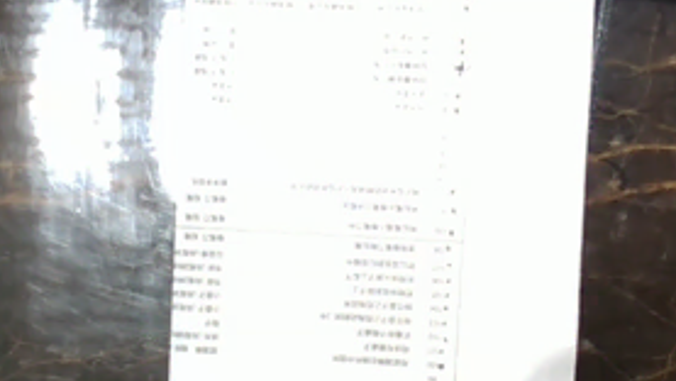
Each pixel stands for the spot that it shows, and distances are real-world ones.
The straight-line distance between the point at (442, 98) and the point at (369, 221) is 5.3 cm.
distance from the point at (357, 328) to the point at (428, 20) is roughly 11.9 cm
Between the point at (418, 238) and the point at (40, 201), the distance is 14.6 cm.
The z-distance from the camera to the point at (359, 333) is 42.4 cm.
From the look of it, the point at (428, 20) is 43.3 cm from the camera.
